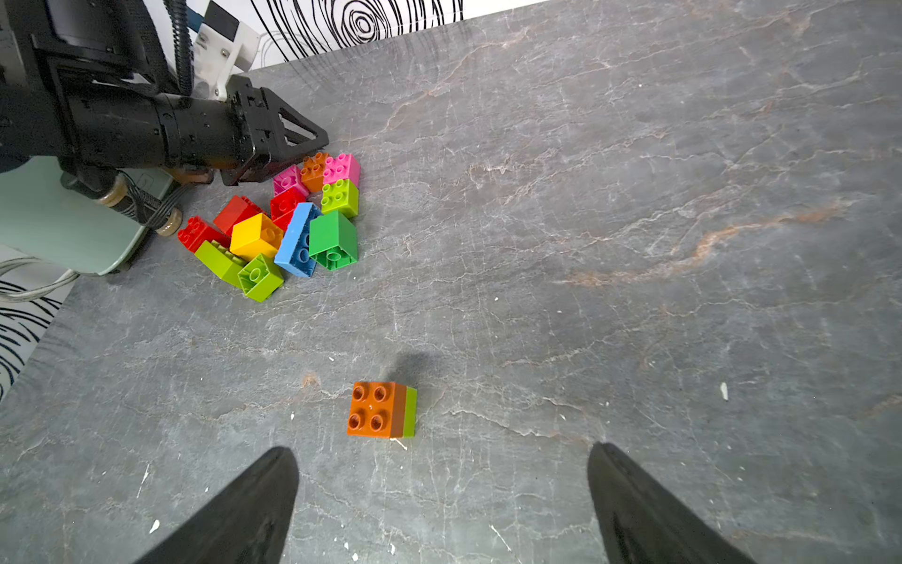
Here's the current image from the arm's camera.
fingertip closer (the yellow brick at [255, 233] or the orange brick at [377, 398]) = orange brick
